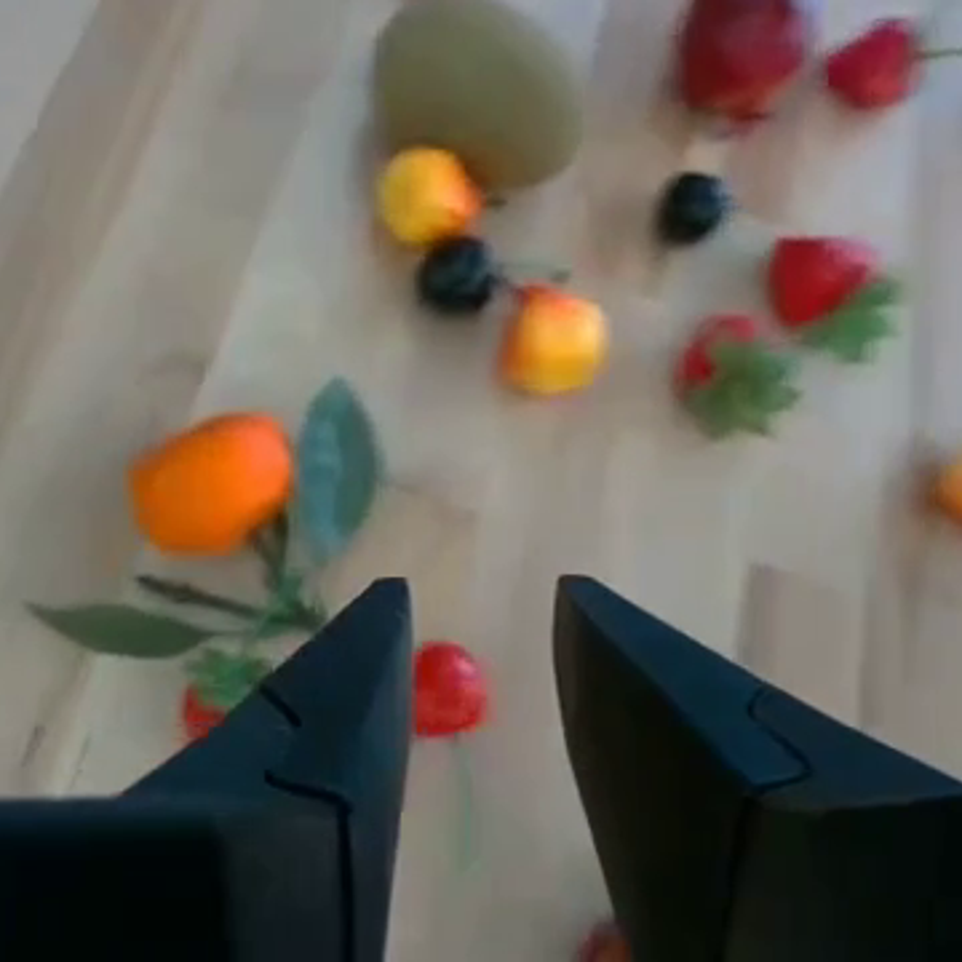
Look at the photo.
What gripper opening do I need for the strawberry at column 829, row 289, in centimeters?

I'd estimate 3.9 cm.

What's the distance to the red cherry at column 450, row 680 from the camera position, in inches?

I'd estimate 8.9 in.

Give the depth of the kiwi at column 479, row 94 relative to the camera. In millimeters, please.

262 mm.

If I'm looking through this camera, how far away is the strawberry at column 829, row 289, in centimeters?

28.9 cm.

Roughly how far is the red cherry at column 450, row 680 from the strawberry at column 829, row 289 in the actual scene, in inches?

Best guess: 7.2 in.

